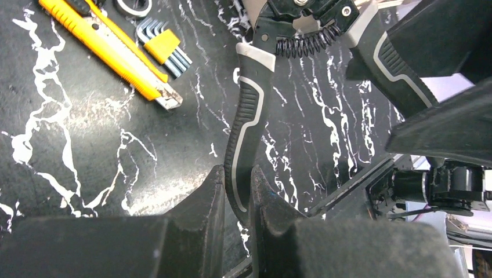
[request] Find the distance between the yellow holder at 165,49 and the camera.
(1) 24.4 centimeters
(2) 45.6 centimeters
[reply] 1
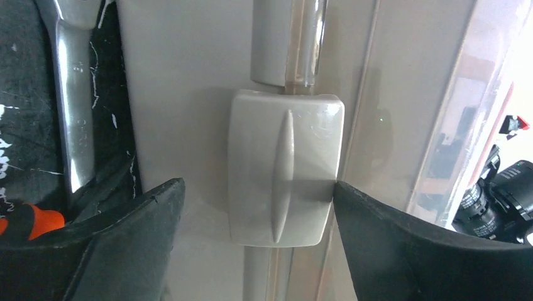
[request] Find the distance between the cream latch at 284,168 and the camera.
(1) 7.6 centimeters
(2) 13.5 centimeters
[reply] 2
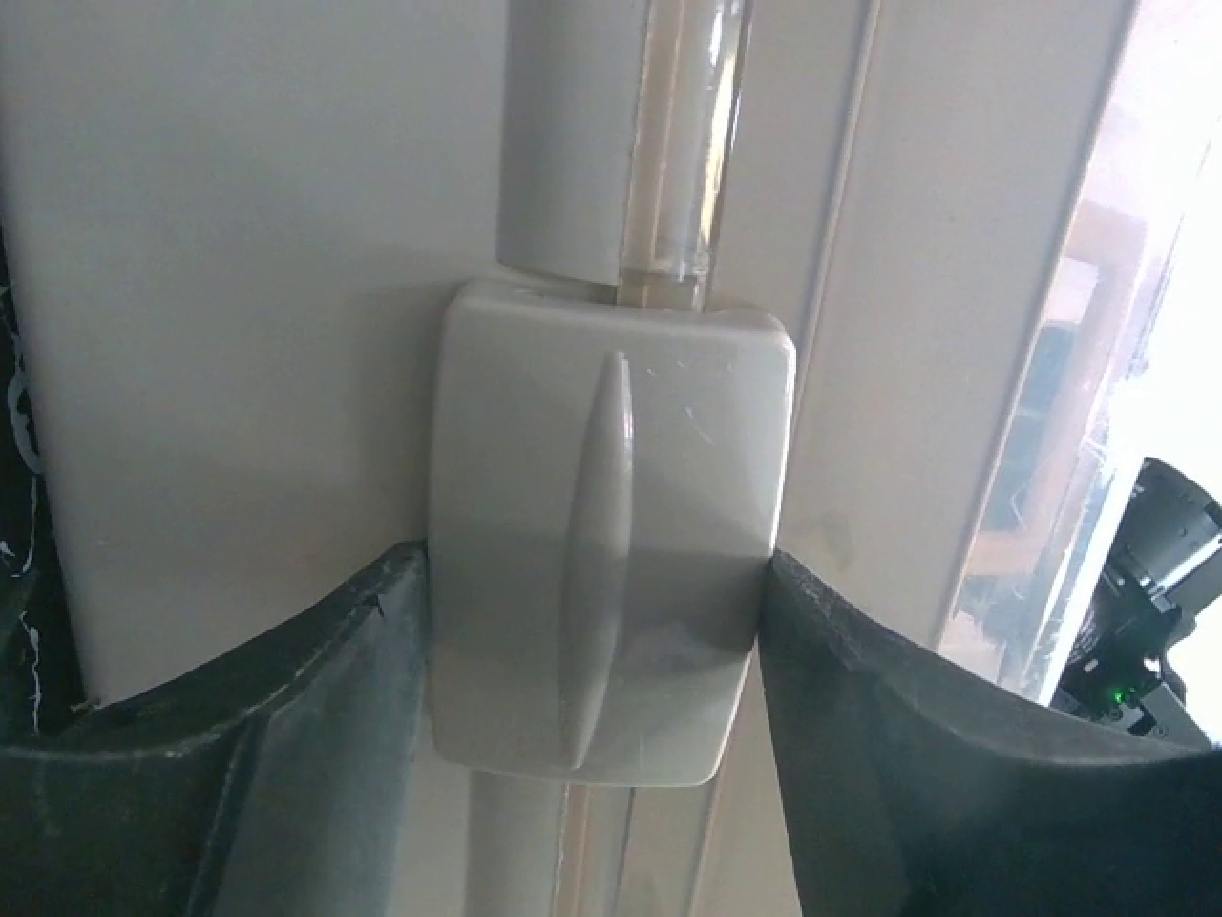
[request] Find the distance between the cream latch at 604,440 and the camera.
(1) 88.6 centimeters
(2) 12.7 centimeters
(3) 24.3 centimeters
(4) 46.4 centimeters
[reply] 2
